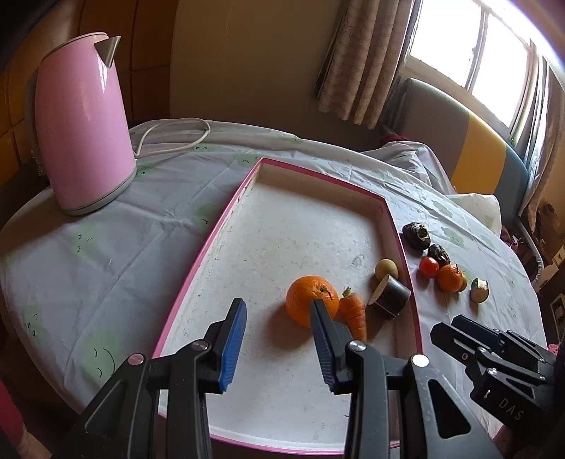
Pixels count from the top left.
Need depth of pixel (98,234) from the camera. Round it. 0.19 m
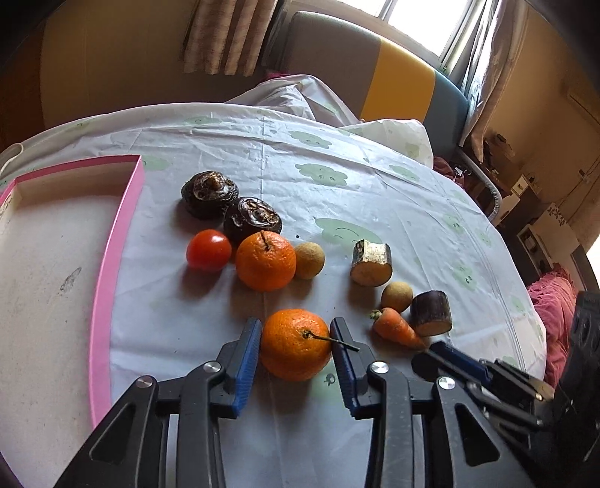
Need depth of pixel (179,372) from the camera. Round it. 0.11 m
